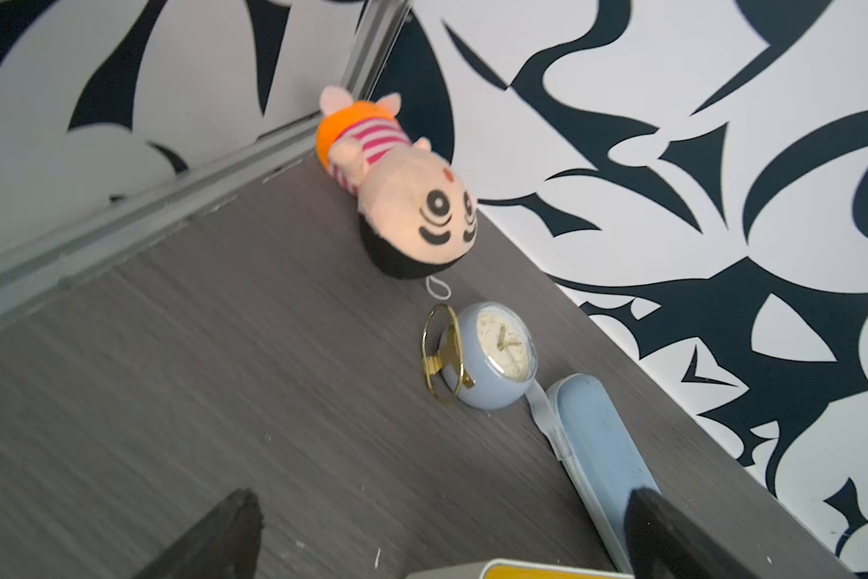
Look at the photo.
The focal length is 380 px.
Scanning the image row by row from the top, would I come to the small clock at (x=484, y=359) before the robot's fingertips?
Yes.
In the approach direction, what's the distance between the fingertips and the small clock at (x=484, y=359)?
7.6 inches more.
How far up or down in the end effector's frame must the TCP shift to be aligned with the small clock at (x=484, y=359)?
Move the gripper 3.8 inches down.
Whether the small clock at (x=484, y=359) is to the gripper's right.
Yes
